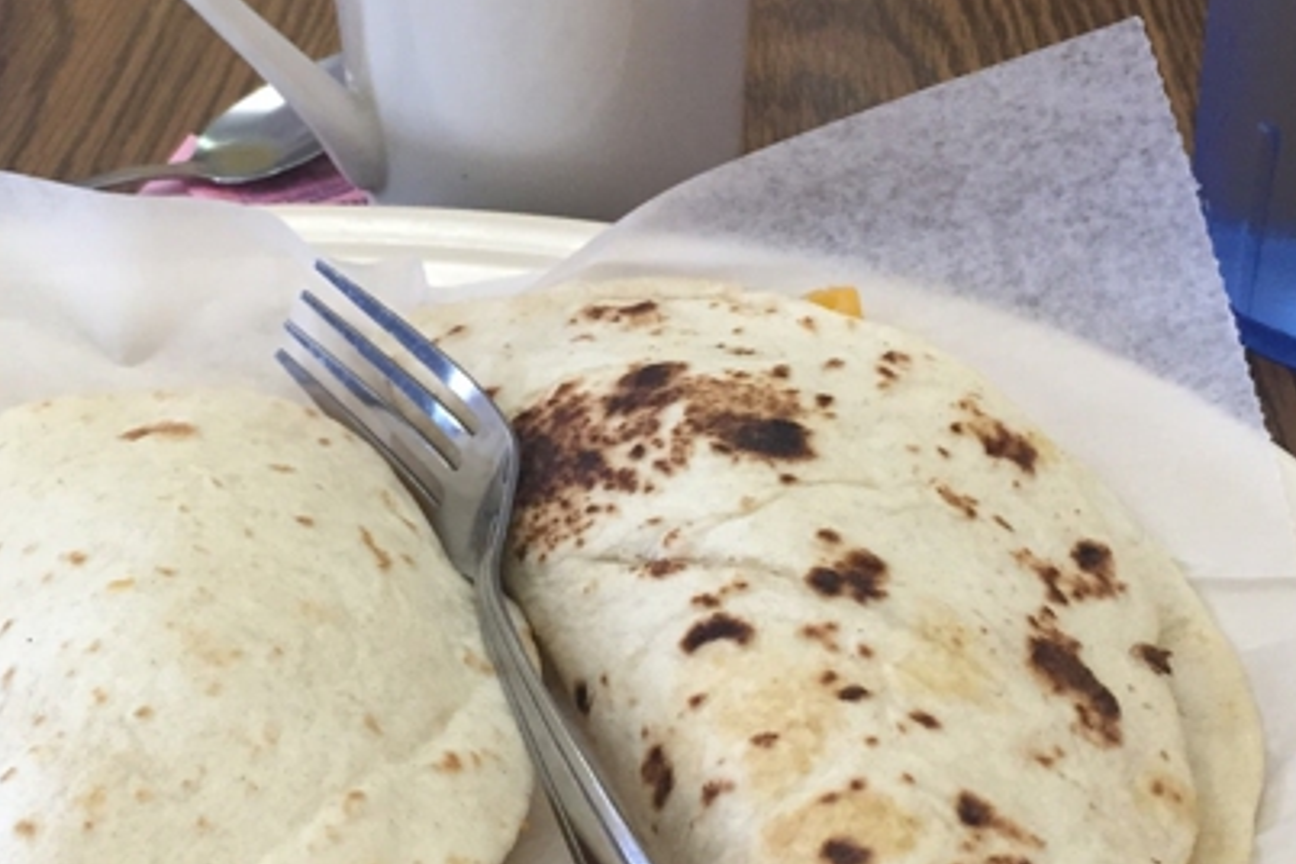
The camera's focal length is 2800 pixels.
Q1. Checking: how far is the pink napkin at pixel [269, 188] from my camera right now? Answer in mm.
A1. 705

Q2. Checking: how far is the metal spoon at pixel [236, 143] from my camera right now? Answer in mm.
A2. 705

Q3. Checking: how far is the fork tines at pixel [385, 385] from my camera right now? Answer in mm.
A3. 610

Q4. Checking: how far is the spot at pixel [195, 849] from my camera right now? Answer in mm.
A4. 490

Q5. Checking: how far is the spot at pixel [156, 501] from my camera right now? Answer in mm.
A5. 557

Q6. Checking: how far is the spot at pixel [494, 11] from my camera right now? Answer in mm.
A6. 626

